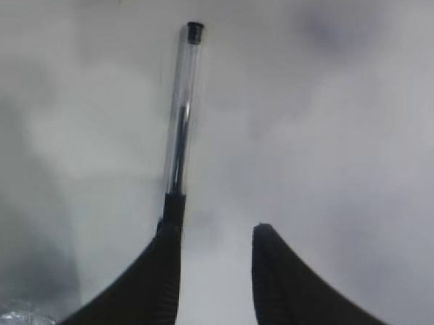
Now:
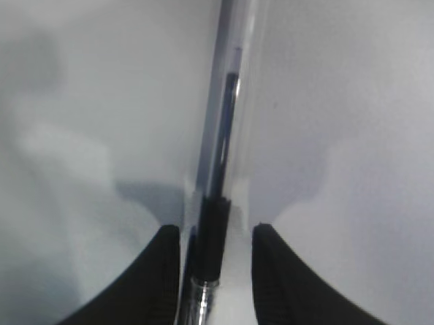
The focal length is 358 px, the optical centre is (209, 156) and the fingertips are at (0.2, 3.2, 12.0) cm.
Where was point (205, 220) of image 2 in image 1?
[166, 206]
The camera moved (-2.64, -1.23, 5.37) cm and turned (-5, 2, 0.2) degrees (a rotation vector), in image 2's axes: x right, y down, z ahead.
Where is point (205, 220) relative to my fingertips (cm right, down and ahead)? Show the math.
In image 1: (166, 206)
Lens distortion: small
Without the rotation = (166, 206) rotated by (5, -2, -0.2) degrees = (154, 175)
Shift in x = 154 − 205 = -51 px
Pixels from centre = 154 − 209 = -55 px
Depth = (focal length × move right − pixels from centre × move ahead) / shift = (358 × (-2.64) − (-55) × 5.37) / (-51) = (-945.12 − (-295.35)) / (-51) = -649.77 / (-51) = 12.7 cm
Right of the camera = (x − centre x) × depth / focal length = (205 − 209) × 12.7 / 358 = -0.1 cm
Down from the camera = (y − centre y) × depth / focal length = (220 − 156) × 12.7 / 358 = 2.3 cm
Offset = (right, down, depth) − fingertips = (-0.1, 2.3, 12.7) − (0.2, 3.2, 12.0) = (-0.3, -0.9, 0.7) cm
Is that point where the fingertips would close? maybe
